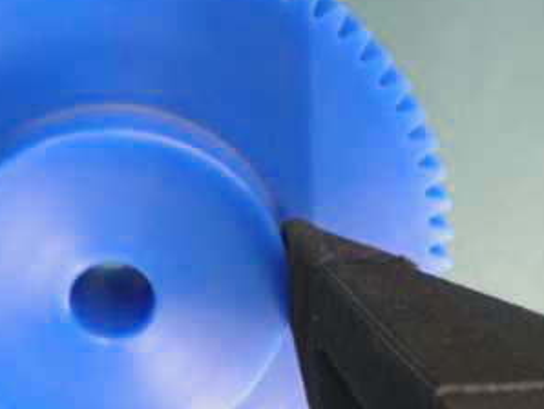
Can you tell me whether point (539, 145) or point (380, 278) is closer to the camera? Answer: point (380, 278)
Tell me how far into the scene the small gear at (126, 132) sits, measured from the camera. Roughly is fine. Answer: ~151mm
What's the as-the-crow-flies distance from the small gear at (126, 132) to point (207, 404)? Roughly is fine. Answer: ~41mm
Checking: how far is point (148, 24) from my camera right now? Roughly is fine. Answer: ~157mm
Need depth of point (462, 196) from the camera. Roughly is fine. Answer: ~284mm
Camera-to-point (44, 62) range? Roughly is fine. Answer: ~157mm
